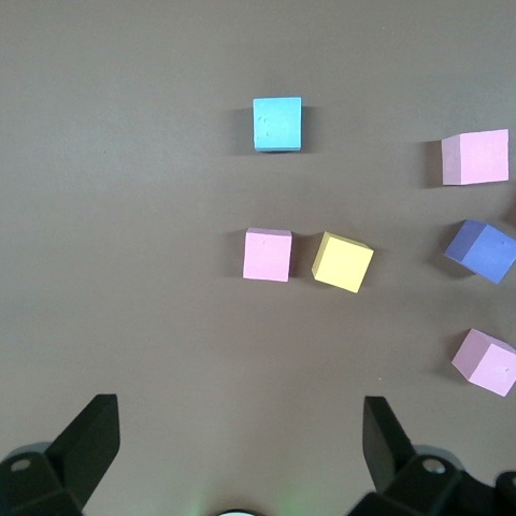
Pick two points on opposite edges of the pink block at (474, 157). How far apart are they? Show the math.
Actual span ~ 6.3 cm
Edges: (473, 132), (477, 183)
Apparent span = sqrt((477 - 473)**2 + (183 - 132)**2) = 51 px
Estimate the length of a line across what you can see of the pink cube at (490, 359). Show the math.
Actual span ~ 6.9 cm
Edges: (477, 384), (501, 341)
Apparent span = sqrt((501 - 477)**2 + (384 - 341)**2) = 49 px
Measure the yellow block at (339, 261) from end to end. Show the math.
Actual span ~ 6.8 cm
Edges: (317, 254), (366, 270)
Apparent span = sqrt((366 - 317)**2 + (270 - 254)**2) = 52 px
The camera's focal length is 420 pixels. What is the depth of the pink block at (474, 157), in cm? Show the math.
Depth = focal length * actual span / apparent span = 420 * 6.3 / 51 = 51.9 cm
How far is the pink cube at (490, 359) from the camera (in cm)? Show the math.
Depth = focal length * actual span / apparent span = 420 * 6.9 / 49 = 59.1 cm
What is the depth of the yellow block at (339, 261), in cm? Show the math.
Depth = focal length * actual span / apparent span = 420 * 6.8 / 52 = 54.9 cm
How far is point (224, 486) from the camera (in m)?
0.69
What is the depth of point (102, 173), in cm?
59.7
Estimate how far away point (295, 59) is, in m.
0.56
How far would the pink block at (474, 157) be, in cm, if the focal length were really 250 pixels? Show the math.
Depth = focal length * actual span / apparent span = 250 * 6.3 / 51 = 30.9 cm
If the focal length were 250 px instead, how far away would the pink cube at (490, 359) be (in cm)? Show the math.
Depth = focal length * actual span / apparent span = 250 * 6.9 / 49 = 35.2 cm
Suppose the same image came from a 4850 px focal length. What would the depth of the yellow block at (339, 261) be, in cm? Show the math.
Depth = focal length * actual span / apparent span = 4850 * 6.8 / 52 = 634.2 cm
